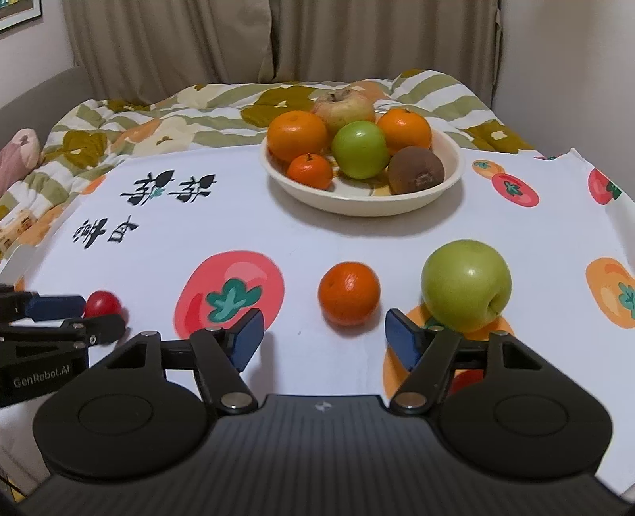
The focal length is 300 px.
To put a marker next to the small mandarin near (348, 293) on the side farthest from the green apple, should it go on the right or left of the small mandarin near (348, 293) in the photo?
Left.
If the image were rotated a full 360 degrees, which side would the green apple be on, right or left?
Right.
